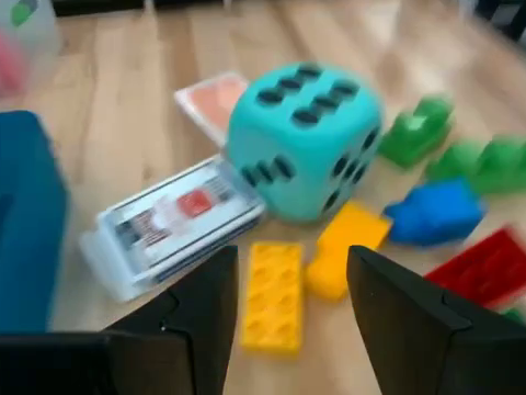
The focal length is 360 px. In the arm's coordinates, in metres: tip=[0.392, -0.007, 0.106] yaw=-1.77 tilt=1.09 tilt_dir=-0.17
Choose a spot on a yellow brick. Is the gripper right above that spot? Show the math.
Yellow brick: at (273, 295)
Where the gripper would land: (296, 375)
Gap right in the image ≈ -0.011 m
Gap up in the image ≈ 0.036 m
Image right, in the arm's axes = (cos(yaw), sin(yaw)) = (cos(-1.77), sin(-1.77)) = (-0.198, -0.980)
Image up, in the arm's axes = (-sin(yaw), cos(yaw)) = (0.980, -0.198)
Move = gap right × image right + gap up × image up = -0.011 × (-0.198, -0.980) + 0.036 × (0.980, -0.198) = (0.037, 0.004) m
New position = tip + move = (0.392, -0.007) + (0.037, 0.004) = (0.429, -0.003) m
Distance to move = √(0.037² + 0.004²) = 0.037 m
Lined up (within 0.02 m)? 0.037 ≥ 0.02, so no
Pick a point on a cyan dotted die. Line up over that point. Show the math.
Cyan dotted die: at (304, 138)
Where the gripper would land: (296, 375)
Gap right in the image ≈ 0.009 m
Gap up in the image ≈ 0.102 m
Image right, in the arm's axes = (cos(yaw), sin(yaw)) = (cos(-1.77), sin(-1.77)) = (-0.198, -0.980)
Image up, in the arm's axes = (-sin(yaw), cos(yaw)) = (0.980, -0.198)
Move = gap right × image right + gap up × image up = 0.009 × (-0.198, -0.980) + 0.102 × (0.980, -0.198) = (0.098, -0.029) m
New position = tip + move = (0.392, -0.007) + (0.098, -0.029) = (0.490, -0.036) m
Distance to move = √(0.098² + (-0.029)²) = 0.102 m
Lined up before the move (within 0.02 m)? 0.102 ≥ 0.02, so no
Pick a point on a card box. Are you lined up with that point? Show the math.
Card box: at (182, 219)
Where the gripper would land: (296, 375)
Gap right in the image ≈ -0.071 m
Gap up in the image ≈ 0.091 m
Image right, in the arm's axes = (cos(yaw), sin(yaw)) = (cos(-1.77), sin(-1.77)) = (-0.198, -0.980)
Image up, in the arm's axes = (-sin(yaw), cos(yaw)) = (0.980, -0.198)
Move = gap right × image right + gap up × image up = -0.071 × (-0.198, -0.980) + 0.091 × (0.980, -0.198) = (0.103, 0.052) m
New position = tip + move = (0.392, -0.007) + (0.103, 0.052) = (0.495, 0.045) m
Distance to move = √(0.103² + 0.052²) = 0.115 m
Lined up (within 0.02 m)? 0.115 ≥ 0.02, so no
